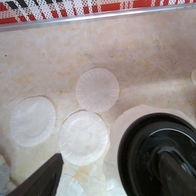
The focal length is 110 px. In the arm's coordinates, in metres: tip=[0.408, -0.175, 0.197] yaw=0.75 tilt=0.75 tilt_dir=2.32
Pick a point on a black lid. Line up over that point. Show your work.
Black lid: pixel (140, 150)
Spot straight below the gripper: (109, 156)
Error right in the image ≈ 0.027 m
Error up in the image ≈ 0.006 m
Image right, in the arm's axes = (cos(yaw), sin(yaw)) = (cos(0.75), sin(0.75)) = (0.732, 0.682)
Image up, in the arm's axes = (-sin(yaw), cos(yaw)) = (-0.682, 0.732)
Move = error right × image right + error up × image up = 0.027 × (0.732, 0.682) + 0.006 × (-0.682, 0.732) = (0.016, 0.023) m
Target = tip + move = (0.408, -0.175) + (0.016, 0.023) = (0.424, -0.152) m
Length of the move = √(0.016² + 0.023²) = 0.028 m
Lined up before the move (within 0.02 m)? 0.028 ≥ 0.02, so no
